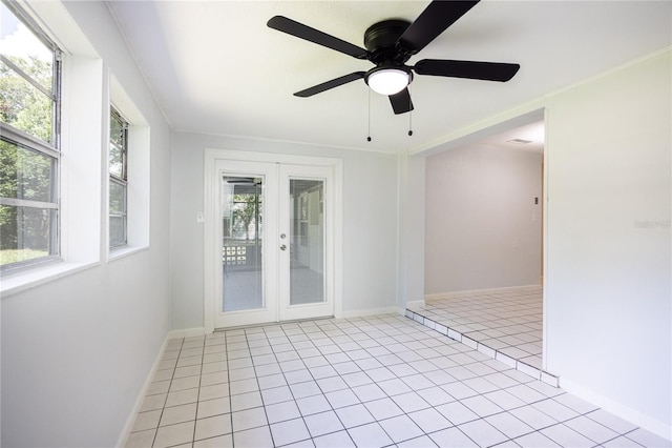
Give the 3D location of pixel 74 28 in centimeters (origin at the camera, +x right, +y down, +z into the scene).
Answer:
(-102, -76, 120)

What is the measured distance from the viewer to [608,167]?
2.10 m

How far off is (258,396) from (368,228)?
257cm

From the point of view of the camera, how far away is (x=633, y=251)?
198 centimetres

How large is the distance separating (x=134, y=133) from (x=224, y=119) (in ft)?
3.11

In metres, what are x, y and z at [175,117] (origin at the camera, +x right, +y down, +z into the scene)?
(-1.58, -1.05, 3.03)

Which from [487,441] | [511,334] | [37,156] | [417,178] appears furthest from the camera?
[417,178]

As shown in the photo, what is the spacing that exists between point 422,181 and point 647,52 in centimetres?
259

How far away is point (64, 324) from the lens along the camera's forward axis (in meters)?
1.10

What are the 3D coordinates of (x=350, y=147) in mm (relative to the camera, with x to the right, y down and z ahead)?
(191, -1024, 4145)

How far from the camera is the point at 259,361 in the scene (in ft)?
9.27

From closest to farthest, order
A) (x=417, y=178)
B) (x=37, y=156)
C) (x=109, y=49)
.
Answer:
(x=37, y=156)
(x=109, y=49)
(x=417, y=178)

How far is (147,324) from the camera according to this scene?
2340 millimetres

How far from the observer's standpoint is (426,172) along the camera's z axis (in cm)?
471

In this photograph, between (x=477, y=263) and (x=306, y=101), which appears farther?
(x=477, y=263)

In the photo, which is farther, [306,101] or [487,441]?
[306,101]

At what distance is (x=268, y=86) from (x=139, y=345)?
204cm

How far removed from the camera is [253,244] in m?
3.83

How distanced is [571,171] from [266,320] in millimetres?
3446

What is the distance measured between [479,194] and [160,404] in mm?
4906

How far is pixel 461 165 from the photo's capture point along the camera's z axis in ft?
16.1

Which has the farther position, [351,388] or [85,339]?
[351,388]

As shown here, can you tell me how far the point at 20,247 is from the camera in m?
1.04
